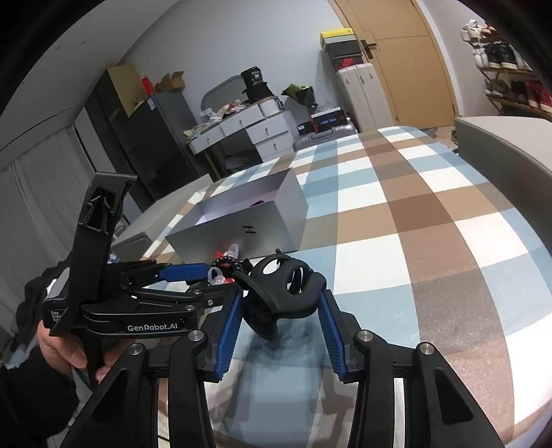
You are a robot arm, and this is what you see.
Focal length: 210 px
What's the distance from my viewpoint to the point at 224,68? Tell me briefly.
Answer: Seen from the camera, the point at 224,68 lies at a depth of 1615 mm.
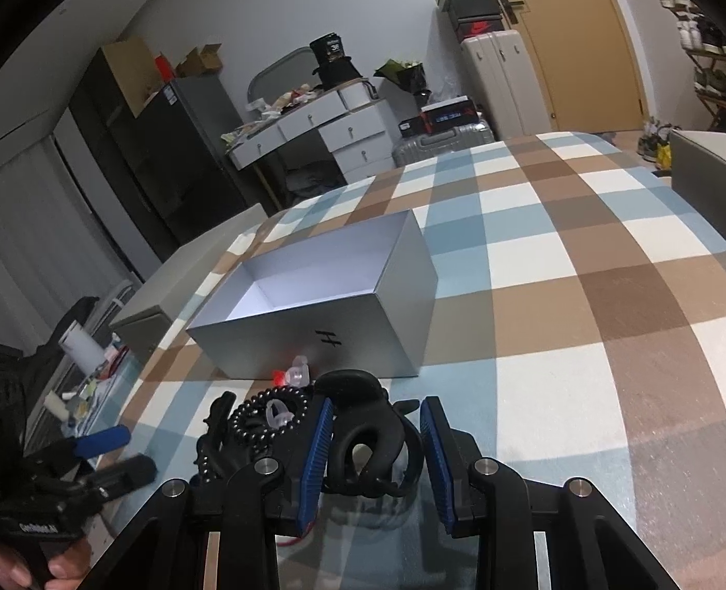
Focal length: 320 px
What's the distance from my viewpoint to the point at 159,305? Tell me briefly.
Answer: Seen from the camera, the point at 159,305 lies at a depth of 470 mm.
